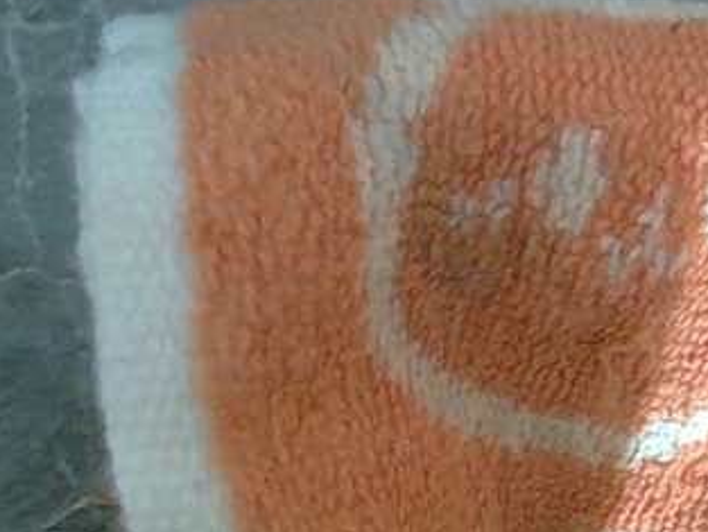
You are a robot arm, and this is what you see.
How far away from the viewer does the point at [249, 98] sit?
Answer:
6.8cm or so.
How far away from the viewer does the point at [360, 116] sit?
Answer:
7.1cm or so.
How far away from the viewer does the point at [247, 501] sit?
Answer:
6.5cm or so.
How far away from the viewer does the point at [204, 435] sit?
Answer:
6.5cm or so.
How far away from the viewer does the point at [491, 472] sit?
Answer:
7.9cm or so.
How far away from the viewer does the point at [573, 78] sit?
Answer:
7.5cm or so.
